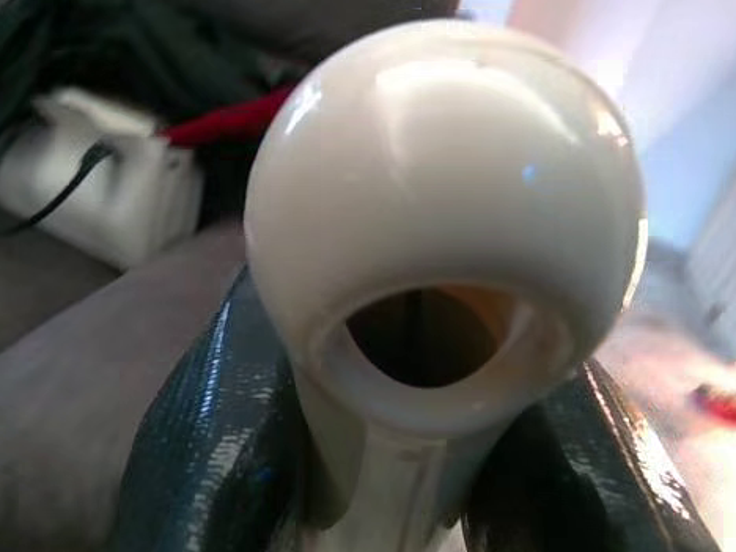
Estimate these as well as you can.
Report the depth value at pixel [183, 79]. Answer in mm. It's about 781 millimetres away.
Tell me which of pixel [71, 382] and pixel [7, 18] sits nearer to the lens. I'd say pixel [71, 382].
What distance is pixel [566, 230] from the camera at? Answer in mm. I'd estimate 57 millimetres.
So how far is pixel [183, 79] from pixel [76, 461]? Answer in mm. The distance is about 516 millimetres.
What distance is pixel [351, 409] from the camera at? Answer in mm. Roughly 57 millimetres.
i need the depth for pixel [76, 461]
Answer in mm. Somewhere near 427 millimetres.
